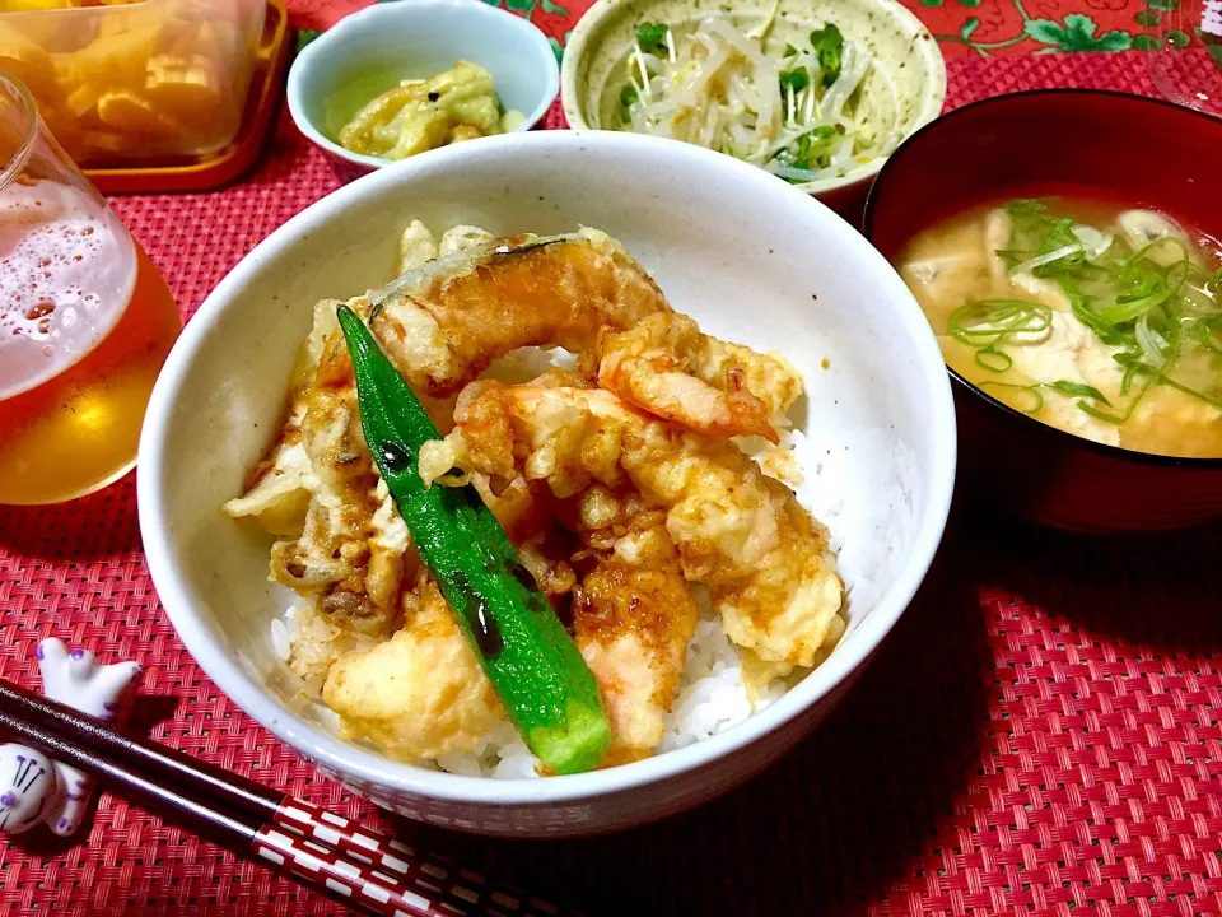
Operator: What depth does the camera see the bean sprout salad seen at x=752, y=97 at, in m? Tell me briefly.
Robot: The camera is separated from the bean sprout salad seen at x=752, y=97 by 0.35 m.
